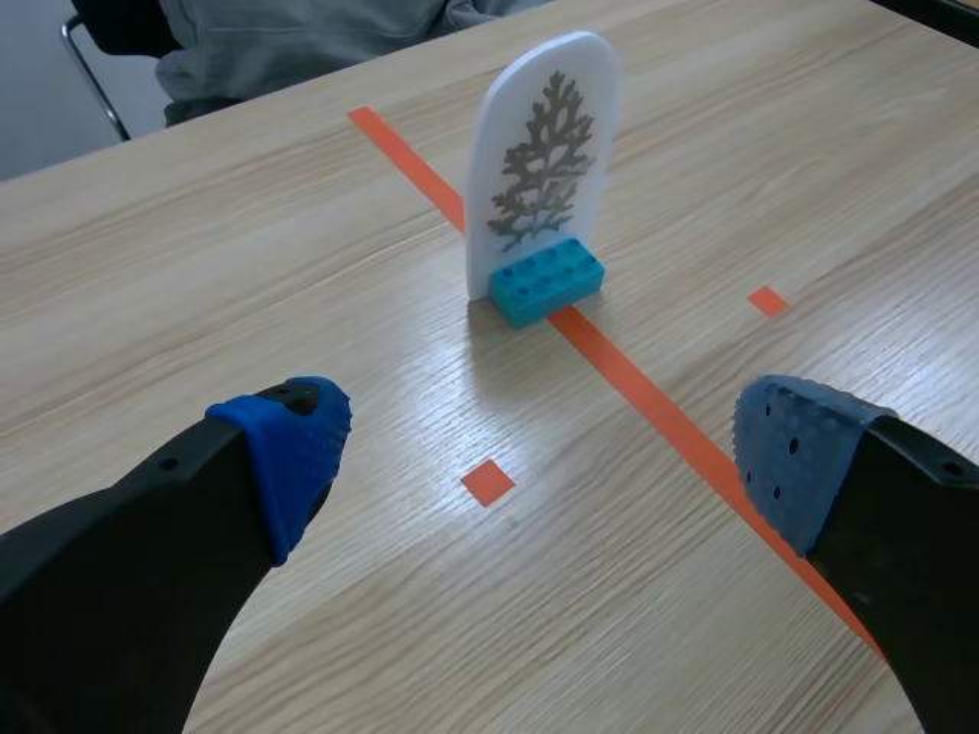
gripper aperture needed for the blue brick at [562, 274]?
A. 36mm
B. 224mm
C. 67mm
D. 122mm
Answer:
A
Give me the longest visible dimension of the blue brick at [562, 274].
A. 113mm
B. 66mm
C. 194mm
Answer:
B
At what distance from the camera does the blue brick at [562, 274] appear?
A. 190mm
B. 658mm
C. 354mm
D. 1222mm
Answer:
C
